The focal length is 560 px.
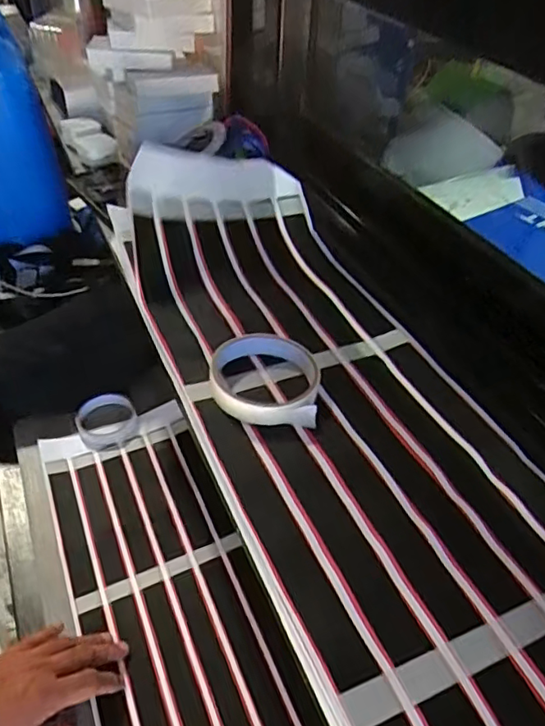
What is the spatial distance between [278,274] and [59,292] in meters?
0.430

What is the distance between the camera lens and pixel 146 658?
577 mm

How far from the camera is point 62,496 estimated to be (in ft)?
2.350

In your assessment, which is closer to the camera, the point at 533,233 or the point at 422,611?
the point at 422,611

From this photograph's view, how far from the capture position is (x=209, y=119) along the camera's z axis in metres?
0.764

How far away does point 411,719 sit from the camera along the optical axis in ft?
0.889

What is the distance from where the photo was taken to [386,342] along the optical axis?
49.5 cm

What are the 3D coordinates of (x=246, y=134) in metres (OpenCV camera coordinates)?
(-0.032, -0.282, 0.698)

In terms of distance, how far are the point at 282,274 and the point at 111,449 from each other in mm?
359

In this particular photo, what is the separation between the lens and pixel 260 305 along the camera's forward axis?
0.562 metres

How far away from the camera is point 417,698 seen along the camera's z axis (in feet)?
0.911

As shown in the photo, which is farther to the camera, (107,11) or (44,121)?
(44,121)

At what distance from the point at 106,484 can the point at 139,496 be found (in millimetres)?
54

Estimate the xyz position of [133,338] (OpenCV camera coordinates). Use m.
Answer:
(-0.194, -0.034, 0.776)

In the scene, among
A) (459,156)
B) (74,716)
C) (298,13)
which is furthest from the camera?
(459,156)

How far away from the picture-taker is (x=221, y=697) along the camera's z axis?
1.827 feet

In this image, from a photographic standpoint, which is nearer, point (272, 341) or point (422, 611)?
point (422, 611)

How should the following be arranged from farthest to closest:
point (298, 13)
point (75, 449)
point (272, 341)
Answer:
point (75, 449) → point (298, 13) → point (272, 341)

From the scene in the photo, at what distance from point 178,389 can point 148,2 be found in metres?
0.505

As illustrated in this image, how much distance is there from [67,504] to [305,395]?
1.451ft

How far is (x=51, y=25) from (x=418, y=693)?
944 millimetres

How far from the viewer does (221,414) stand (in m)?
0.421

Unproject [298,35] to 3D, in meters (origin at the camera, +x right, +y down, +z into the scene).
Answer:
(0.028, -0.361, 0.628)
